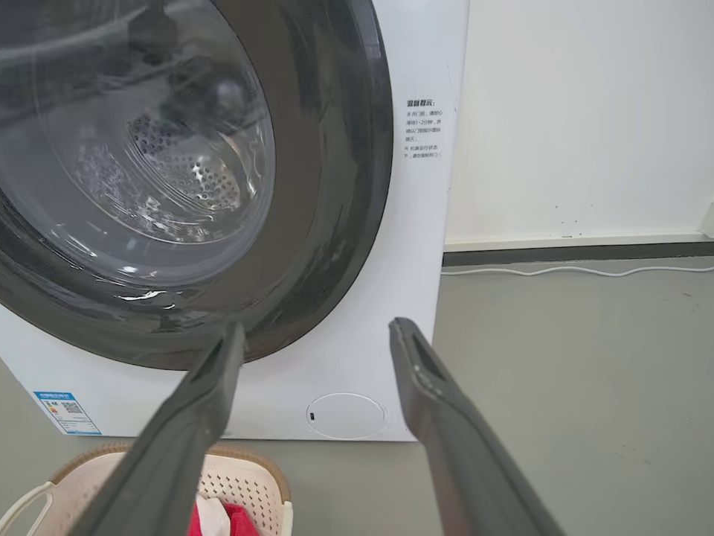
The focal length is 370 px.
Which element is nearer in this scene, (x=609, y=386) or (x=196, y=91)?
(x=196, y=91)

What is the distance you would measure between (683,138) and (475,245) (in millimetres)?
440

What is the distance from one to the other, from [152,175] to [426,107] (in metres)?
0.265

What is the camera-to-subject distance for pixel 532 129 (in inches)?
30.10

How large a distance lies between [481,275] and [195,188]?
690 mm

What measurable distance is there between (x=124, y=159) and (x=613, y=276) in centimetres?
93.6

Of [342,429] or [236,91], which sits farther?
[342,429]

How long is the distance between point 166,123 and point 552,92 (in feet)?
2.332

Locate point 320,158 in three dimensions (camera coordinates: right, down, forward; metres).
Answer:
(-0.028, -0.082, 0.270)

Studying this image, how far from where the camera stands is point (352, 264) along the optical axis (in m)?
0.319

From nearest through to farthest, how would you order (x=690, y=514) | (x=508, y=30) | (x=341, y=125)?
1. (x=341, y=125)
2. (x=690, y=514)
3. (x=508, y=30)

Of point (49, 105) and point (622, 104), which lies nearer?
point (49, 105)

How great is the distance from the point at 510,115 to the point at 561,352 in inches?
17.98

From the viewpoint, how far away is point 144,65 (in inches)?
10.97

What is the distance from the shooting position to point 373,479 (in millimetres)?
502

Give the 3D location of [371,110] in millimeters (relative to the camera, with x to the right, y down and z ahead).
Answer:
(9, -107, 249)

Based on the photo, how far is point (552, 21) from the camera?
2.148 feet

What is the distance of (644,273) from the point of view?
836mm

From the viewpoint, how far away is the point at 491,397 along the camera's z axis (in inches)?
24.12

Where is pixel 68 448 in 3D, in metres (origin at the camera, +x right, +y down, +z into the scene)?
(-0.478, 0.302, 0.535)

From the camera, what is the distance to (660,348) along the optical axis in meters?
0.673

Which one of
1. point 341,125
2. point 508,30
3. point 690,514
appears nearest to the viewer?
point 341,125

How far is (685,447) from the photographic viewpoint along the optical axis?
53.1cm
